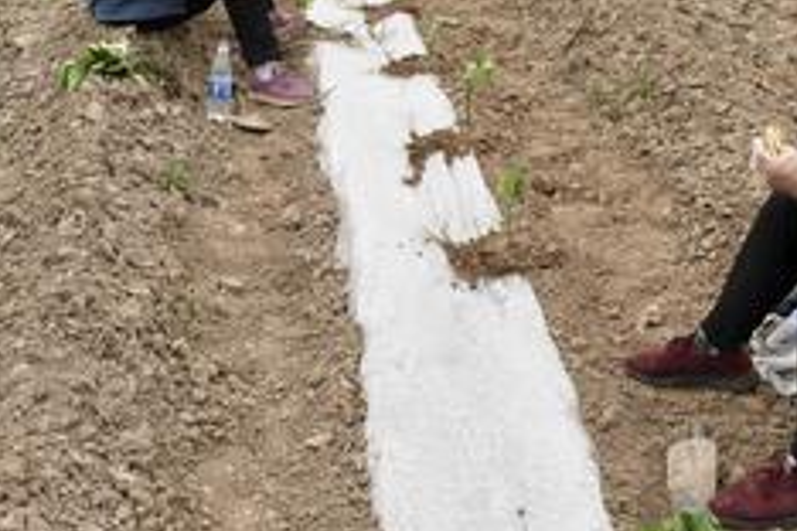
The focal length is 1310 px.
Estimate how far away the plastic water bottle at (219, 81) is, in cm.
559.0
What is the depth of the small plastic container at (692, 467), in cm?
319.5
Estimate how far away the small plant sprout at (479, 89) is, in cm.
555.7
